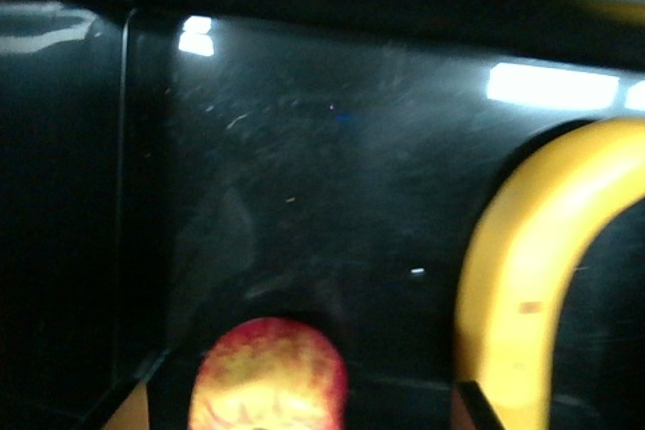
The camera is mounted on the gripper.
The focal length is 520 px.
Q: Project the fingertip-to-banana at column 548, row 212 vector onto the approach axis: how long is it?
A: About 4 cm along the axis.
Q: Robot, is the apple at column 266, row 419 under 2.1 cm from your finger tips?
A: Nope.
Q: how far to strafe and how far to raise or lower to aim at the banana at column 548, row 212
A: Move 10 cm right and 6 cm up to align with the banana at column 548, row 212.
